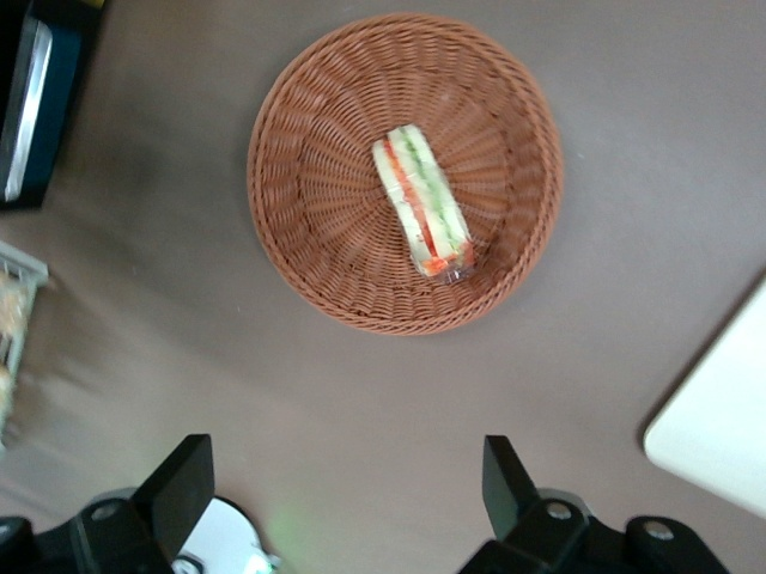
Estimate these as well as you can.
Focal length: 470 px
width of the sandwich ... 4.8 centimetres
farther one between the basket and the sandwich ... The basket
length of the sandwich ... 16.2 centimetres
